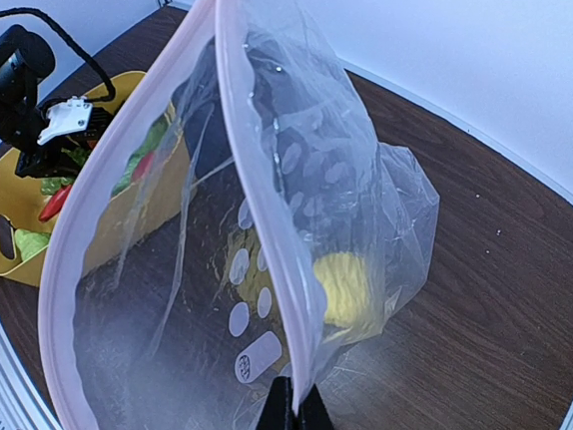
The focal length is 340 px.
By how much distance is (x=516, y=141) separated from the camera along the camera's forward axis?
43.6 cm

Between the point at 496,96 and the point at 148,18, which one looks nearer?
the point at 496,96

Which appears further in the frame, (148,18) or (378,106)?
(148,18)

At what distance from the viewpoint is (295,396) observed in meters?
0.078

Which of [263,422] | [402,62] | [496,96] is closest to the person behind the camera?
[263,422]

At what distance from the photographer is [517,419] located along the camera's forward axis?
284mm

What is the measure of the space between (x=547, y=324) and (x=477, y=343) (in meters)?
0.112

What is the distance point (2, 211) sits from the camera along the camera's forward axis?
1.254ft

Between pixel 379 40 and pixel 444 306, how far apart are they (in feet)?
1.342

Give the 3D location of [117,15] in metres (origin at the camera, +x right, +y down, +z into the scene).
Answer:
(-0.429, -0.501, 0.678)

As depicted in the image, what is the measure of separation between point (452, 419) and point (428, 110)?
442 millimetres

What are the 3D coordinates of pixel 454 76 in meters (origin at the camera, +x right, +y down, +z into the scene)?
(0.252, -0.209, 0.437)

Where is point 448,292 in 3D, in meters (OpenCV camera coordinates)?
(0.193, 0.093, 0.364)

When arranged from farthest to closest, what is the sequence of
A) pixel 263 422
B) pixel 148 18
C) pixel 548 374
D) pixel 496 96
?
1. pixel 148 18
2. pixel 496 96
3. pixel 548 374
4. pixel 263 422

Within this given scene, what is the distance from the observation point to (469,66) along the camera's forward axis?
0.405 meters

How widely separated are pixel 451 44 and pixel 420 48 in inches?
2.08

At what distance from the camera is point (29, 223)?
17.03 inches

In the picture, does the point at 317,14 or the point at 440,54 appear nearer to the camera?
the point at 440,54

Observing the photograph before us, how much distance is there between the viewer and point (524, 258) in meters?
0.371

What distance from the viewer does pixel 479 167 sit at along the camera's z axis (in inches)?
17.19

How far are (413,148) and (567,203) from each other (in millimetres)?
271

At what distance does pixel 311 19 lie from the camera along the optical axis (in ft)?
1.717

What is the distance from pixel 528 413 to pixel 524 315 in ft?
0.411
